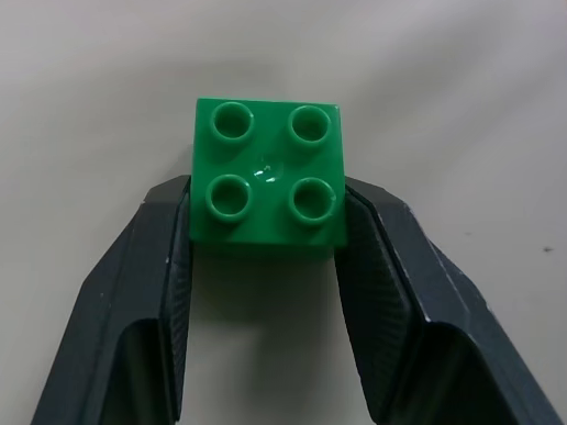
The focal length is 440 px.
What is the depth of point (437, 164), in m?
0.099
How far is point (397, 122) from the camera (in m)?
0.103
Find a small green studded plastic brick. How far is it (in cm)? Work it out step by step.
Location: (268, 180)
Endpoints: (266, 255), (273, 103)
Apparent size = √((273 - 266)² + (255 - 103)²) = 152 px
Real size ≈ 3.3 cm
Depth = focal length × real size / apparent size = 440 × 3.3 / 152 = 9.6 cm
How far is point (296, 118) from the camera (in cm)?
9.3
